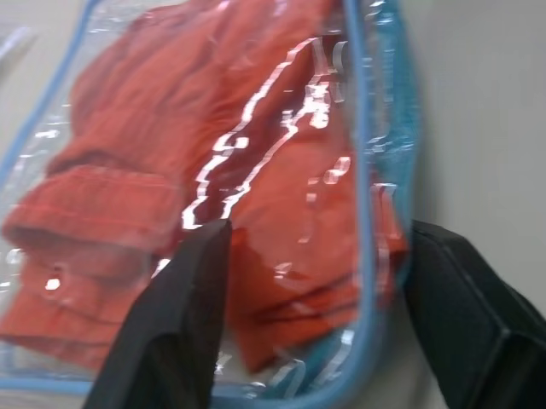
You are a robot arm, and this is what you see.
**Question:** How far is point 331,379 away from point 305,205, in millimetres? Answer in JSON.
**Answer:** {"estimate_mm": 46}

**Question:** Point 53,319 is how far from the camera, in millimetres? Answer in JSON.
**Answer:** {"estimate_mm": 118}

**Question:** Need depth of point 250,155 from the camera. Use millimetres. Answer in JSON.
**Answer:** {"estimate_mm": 118}

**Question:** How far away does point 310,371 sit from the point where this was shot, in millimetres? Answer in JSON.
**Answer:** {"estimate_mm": 81}

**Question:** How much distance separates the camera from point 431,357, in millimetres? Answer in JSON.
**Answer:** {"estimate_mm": 74}

